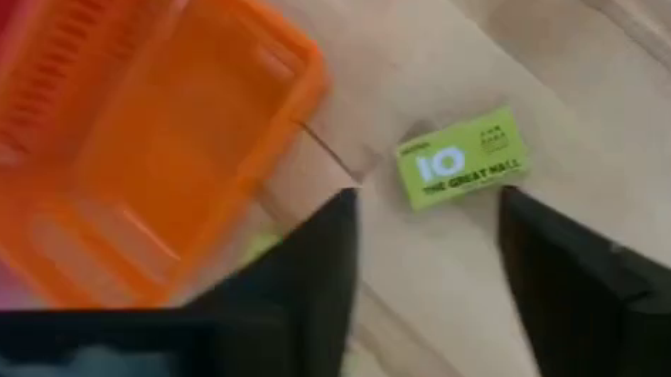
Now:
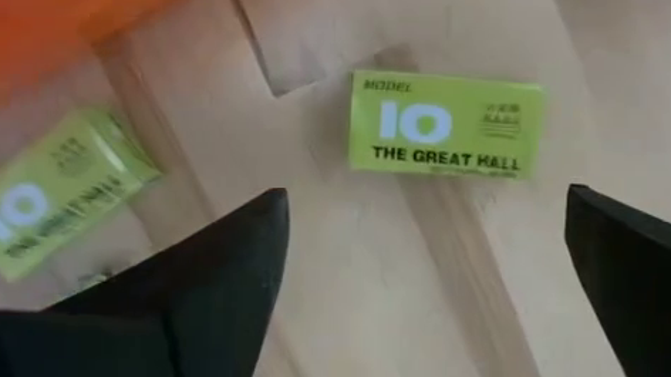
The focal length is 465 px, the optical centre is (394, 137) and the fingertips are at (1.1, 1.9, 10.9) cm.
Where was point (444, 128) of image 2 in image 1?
[460, 159]
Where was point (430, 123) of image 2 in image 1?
[450, 159]
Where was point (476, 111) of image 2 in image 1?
[475, 140]
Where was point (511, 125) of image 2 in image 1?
[500, 139]
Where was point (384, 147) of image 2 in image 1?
[430, 186]
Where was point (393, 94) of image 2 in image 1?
[420, 152]
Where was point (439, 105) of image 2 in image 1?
[451, 146]
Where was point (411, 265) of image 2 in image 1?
[489, 260]
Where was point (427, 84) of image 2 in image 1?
[437, 137]
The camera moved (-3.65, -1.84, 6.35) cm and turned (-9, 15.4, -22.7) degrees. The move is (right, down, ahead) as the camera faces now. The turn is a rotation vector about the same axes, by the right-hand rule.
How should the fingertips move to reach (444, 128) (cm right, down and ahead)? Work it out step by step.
Match in image 1: (460, 159)
Lens distortion: small
With the camera's turn undone = (460, 159) rotated by (9, -15.4, 22.7) degrees = (338, 86)
Parallax in x = 338 - 444 = -106 px
Pixels from centre = 338 - 394 = -56 px
Depth = (focal length · move right - pixels from centre · move ahead) / parallax = (465 · (-3.65) - (-56) · 6.35) / (-106) = (-1697.25 - (-355.6)) / (-106) = -1341.65 / (-106) = 12.7 cm
Right of the camera = (x - centre x) · depth / focal length = (444 - 394) · 12.7 / 465 = 1.4 cm
Down from the camera = (y - centre y) · depth / focal length = (128 - 137) · 12.7 / 465 = -0.2 cm
From the fingertips = (right, down, depth) - fingertips = (1.4, -0.2, 12.7) - (1.1, 1.9, 10.9) = (0.3, -2.1, 1.8) cm
Would closing now pinch that exact spot? no
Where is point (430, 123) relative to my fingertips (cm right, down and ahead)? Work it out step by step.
Match in image 1: (450, 159)
Lens distortion: small
With the camera's turn undone = (450, 159) rotated by (9, -15.4, 22.7) degrees = (329, 82)
Parallax in x = 329 - 430 = -101 px
Pixels from centre = 329 - 394 = -65 px
Depth = (focal length · move right - pixels from centre · move ahead) / parallax = (465 · (-3.65) - (-65) · 6.35) / (-101) = (-1697.25 - (-412.75)) / (-101) = -1284.5 / (-101) = 12.7 cm
Right of the camera = (x - centre x) · depth / focal length = (430 - 394) · 12.7 / 465 = 1.0 cm
Down from the camera = (y - centre y) · depth / focal length = (123 - 137) · 12.7 / 465 = -0.4 cm
From the fingertips = (right, down, depth) - fingertips = (1.0, -0.4, 12.7) - (1.1, 1.9, 10.9) = (-0.1, -2.3, 1.8) cm
Would closing now pinch that exact spot? no
